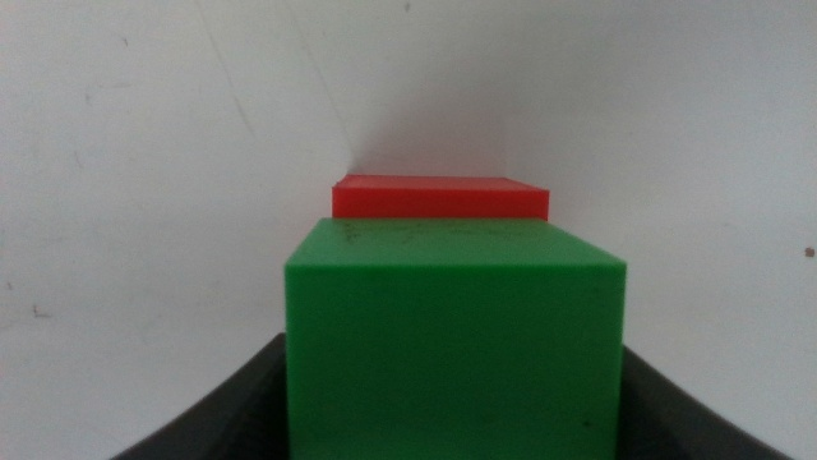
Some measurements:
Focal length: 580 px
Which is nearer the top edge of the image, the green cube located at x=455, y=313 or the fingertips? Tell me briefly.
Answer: The green cube located at x=455, y=313 is closer to the top edge than the fingertips.
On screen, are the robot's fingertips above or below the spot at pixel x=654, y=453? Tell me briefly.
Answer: In the picture, the robot's fingertips are above the spot at pixel x=654, y=453.
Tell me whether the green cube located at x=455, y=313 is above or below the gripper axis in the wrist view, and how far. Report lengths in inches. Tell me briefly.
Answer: Estimate: 1.1 inches up.
